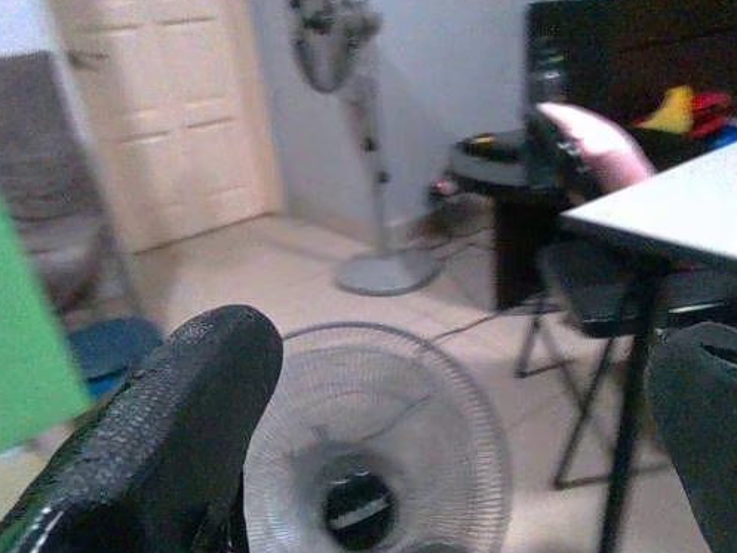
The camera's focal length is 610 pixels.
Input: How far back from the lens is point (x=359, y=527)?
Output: ~70.3 centimetres
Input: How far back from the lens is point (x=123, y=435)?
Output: ~6.3 centimetres
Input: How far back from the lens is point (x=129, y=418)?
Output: ~6.5 centimetres
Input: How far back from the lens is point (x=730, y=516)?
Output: ~7.5 centimetres
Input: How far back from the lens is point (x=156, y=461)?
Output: ~6.4 centimetres
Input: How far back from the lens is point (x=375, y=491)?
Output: ~71.8 centimetres
